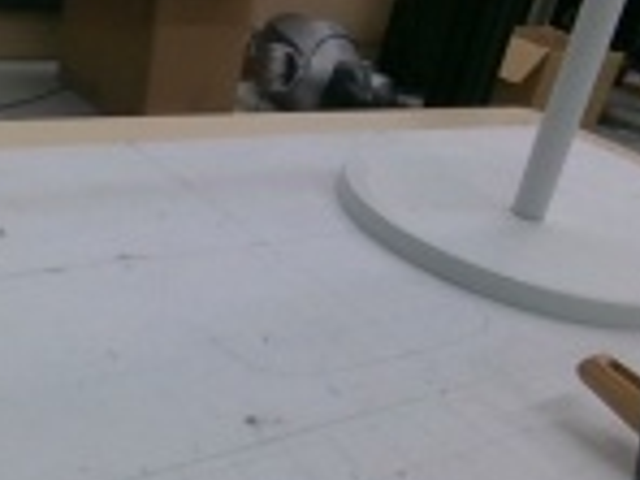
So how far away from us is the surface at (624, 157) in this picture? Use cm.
~76.3 cm.
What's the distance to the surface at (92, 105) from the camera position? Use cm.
~258.1 cm.
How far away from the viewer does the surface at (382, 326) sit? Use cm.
~40.5 cm.
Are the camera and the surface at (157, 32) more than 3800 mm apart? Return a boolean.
False
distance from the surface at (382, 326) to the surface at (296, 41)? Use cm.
~239.4 cm.
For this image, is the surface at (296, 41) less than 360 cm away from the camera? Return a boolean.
True
